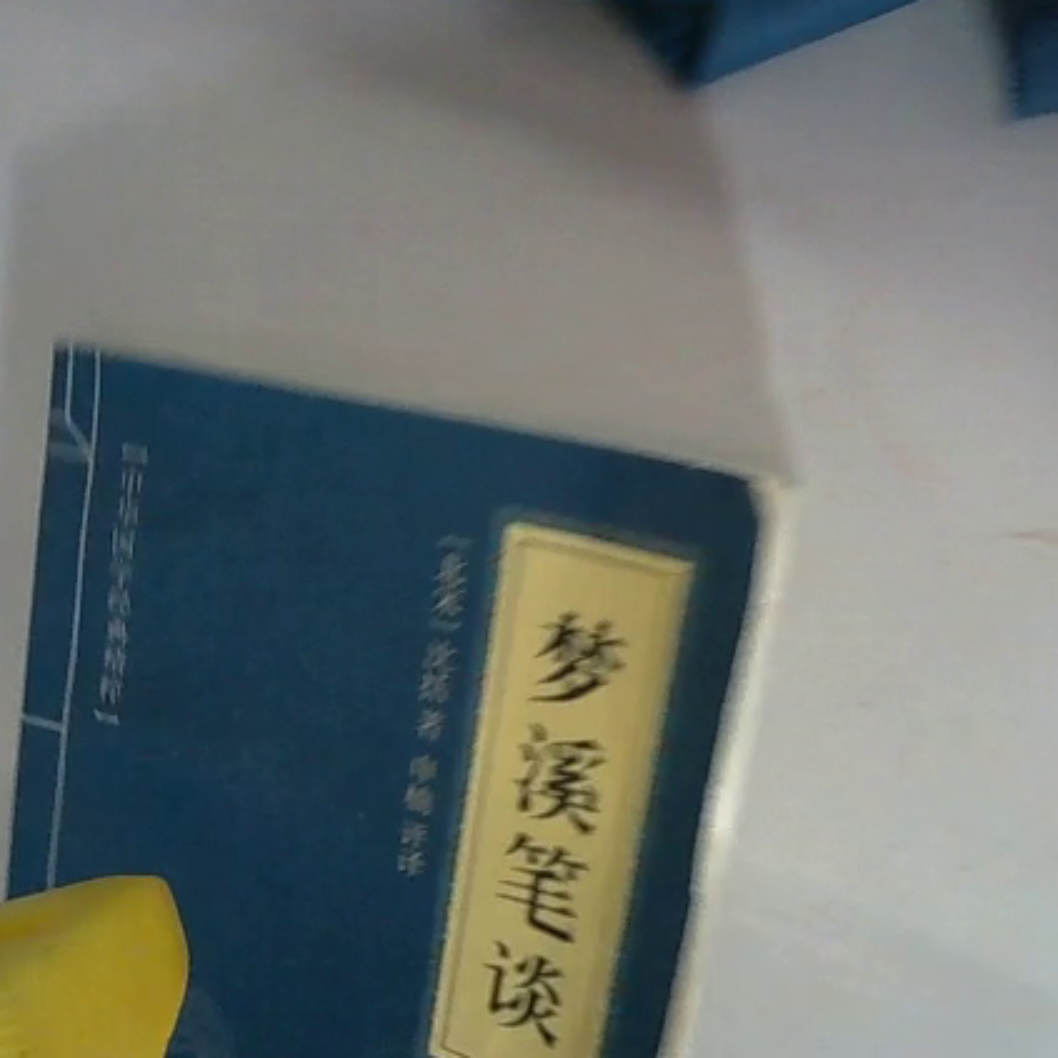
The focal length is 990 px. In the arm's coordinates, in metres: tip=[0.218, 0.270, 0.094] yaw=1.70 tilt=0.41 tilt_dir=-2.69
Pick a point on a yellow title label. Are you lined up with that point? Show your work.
Yellow title label: pixel (559, 809)
Spot straight below the gripper: (710, 792)
Error right in the picture ≈ -0.024 m
Error up in the picture ≈ -0.006 m
Picture right, in the arm's axes = (cos(yaw), sin(yaw)) = (cos(1.70), sin(1.70)) = (-0.129, 0.992)
Picture up, in the arm's axes = (-sin(yaw), cos(yaw)) = (-0.992, -0.129)
Move = error right × picture right + error up × picture up = -0.024 × (-0.129, 0.992) + (-0.006) × (-0.992, -0.129) = (0.009, -0.023) m
Goal = tip + move = (0.218, 0.270) + (0.009, -0.023) = (0.227, 0.247) m
Distance to move = √(0.009² + (-0.023)²) = 0.025 m
Lined up (within 0.02 m)? 0.025 ≥ 0.02, so no
